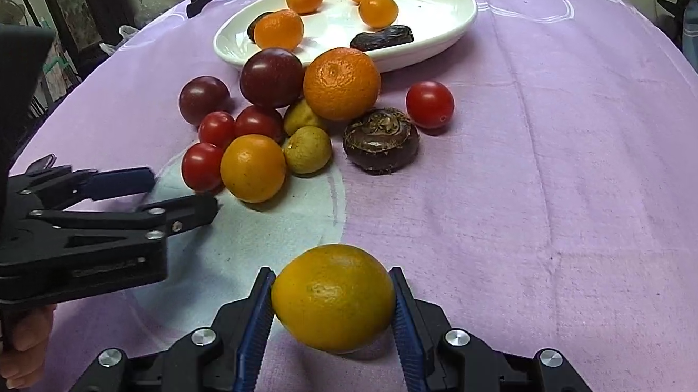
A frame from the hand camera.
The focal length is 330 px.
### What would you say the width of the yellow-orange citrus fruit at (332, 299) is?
4 cm.

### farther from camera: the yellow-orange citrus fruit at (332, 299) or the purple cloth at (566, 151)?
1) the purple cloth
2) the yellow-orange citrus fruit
1

